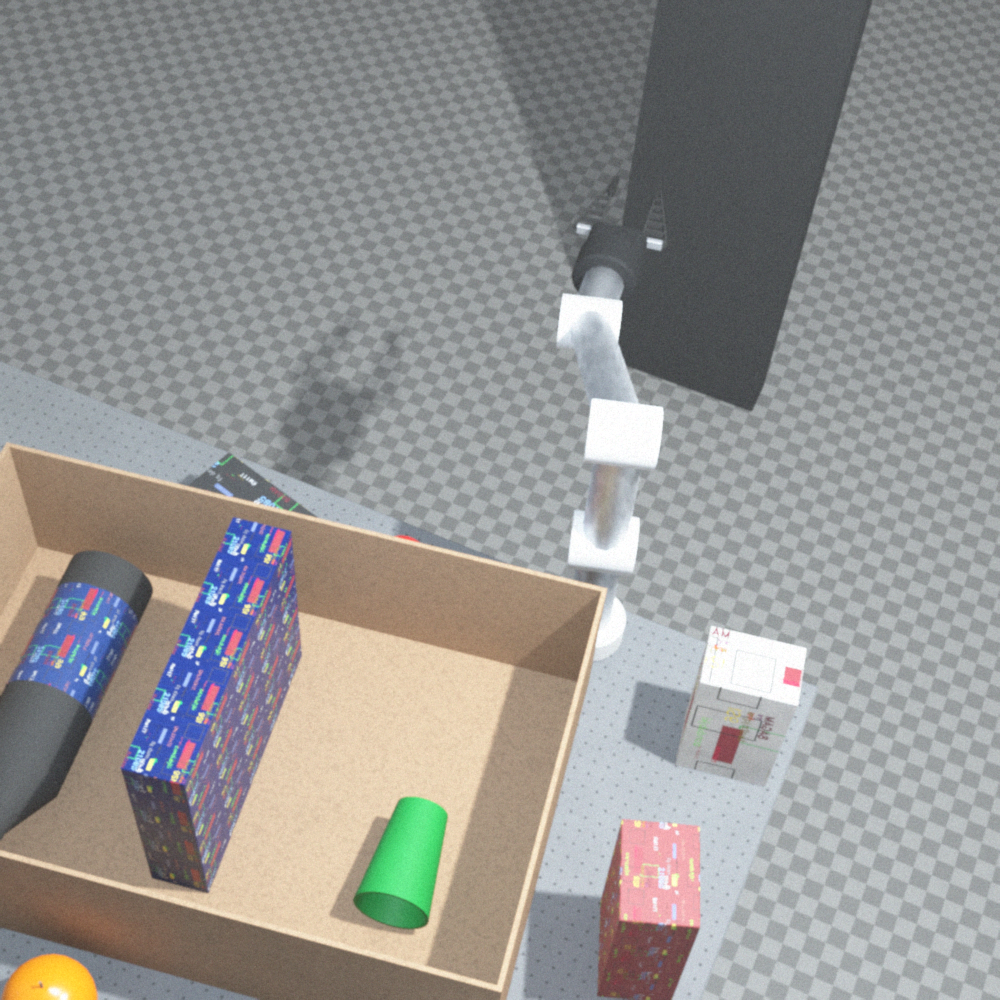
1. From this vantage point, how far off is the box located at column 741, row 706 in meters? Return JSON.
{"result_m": 1.49}
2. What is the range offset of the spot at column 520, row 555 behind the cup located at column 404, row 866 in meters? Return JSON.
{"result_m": 1.32}
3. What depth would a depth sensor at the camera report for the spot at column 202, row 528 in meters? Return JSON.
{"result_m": 1.61}
